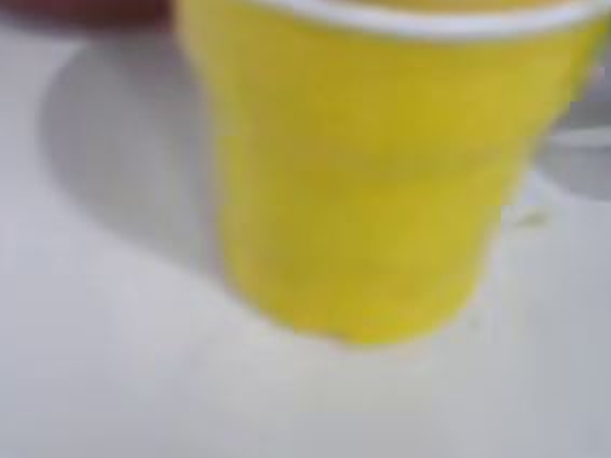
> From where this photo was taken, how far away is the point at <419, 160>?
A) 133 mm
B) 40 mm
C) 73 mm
A
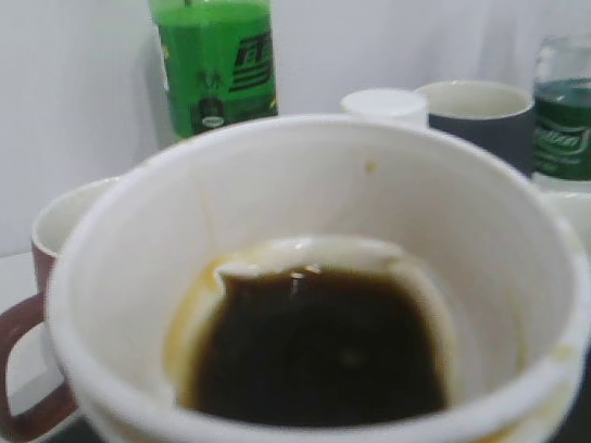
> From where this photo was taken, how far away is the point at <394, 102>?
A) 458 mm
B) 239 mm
B
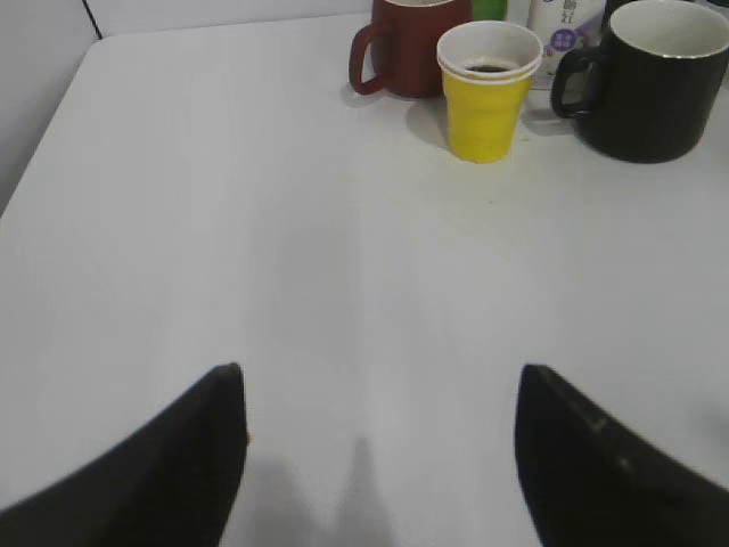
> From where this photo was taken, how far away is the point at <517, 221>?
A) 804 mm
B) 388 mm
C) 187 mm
B
